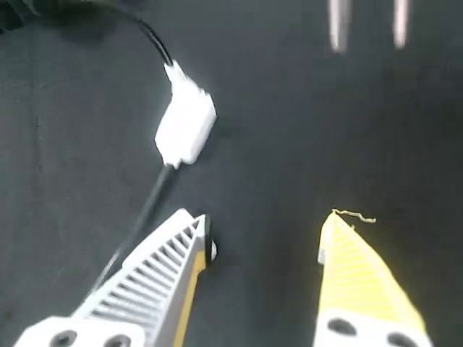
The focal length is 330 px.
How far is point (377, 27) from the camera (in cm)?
28.0
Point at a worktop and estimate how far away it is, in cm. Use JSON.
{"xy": [325, 130], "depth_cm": 23.7}
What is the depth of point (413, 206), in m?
0.197
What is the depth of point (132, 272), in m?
0.094
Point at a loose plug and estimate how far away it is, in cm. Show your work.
Pixel: (186, 130)
Edge pixels: (164, 113), (215, 119)
Span in the image = √((215 - 164)² + (119 - 113)²) = 51 px
Physical span ≈ 3.9 cm
Distance from the camera = focal length × physical span / span in the image = 330 × 3.9 / 51 = 25.2 cm
